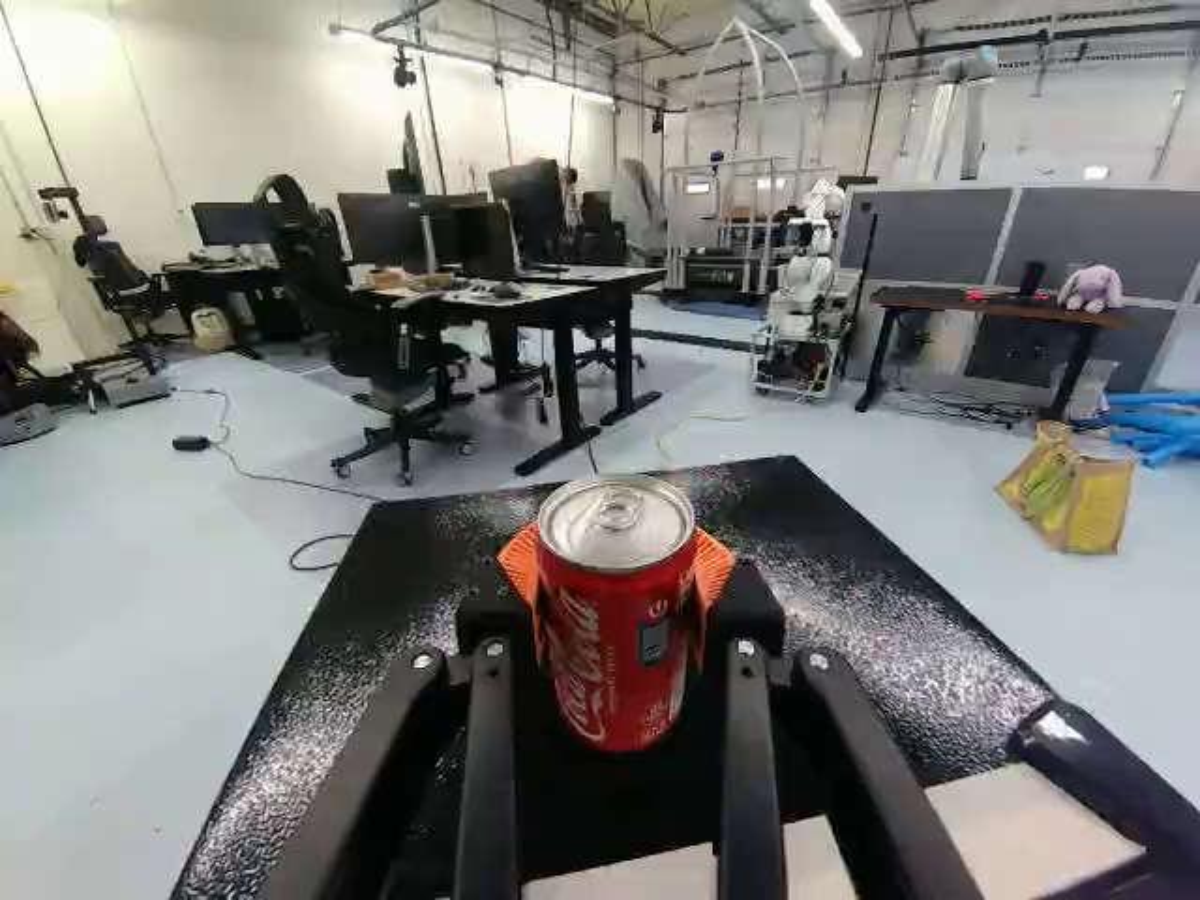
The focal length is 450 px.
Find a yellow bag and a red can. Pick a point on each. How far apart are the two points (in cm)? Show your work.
Yellow bag: at (1073, 495), depth ≈ 150.5 cm
Red can: at (614, 535), depth ≈ 15.5 cm
Offset in the image plane ≈ 155.7 cm
Depth offset = 150.5 - 15.5 = 135.0 cm
Straight-line distance = sqrt(offset in the image plane^2 + depth offset^2) = sqrt(155.7^2 + 135.0^2) = 206.1 cm
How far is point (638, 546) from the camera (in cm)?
15.0
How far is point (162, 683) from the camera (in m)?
1.164
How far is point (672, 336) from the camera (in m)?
4.290
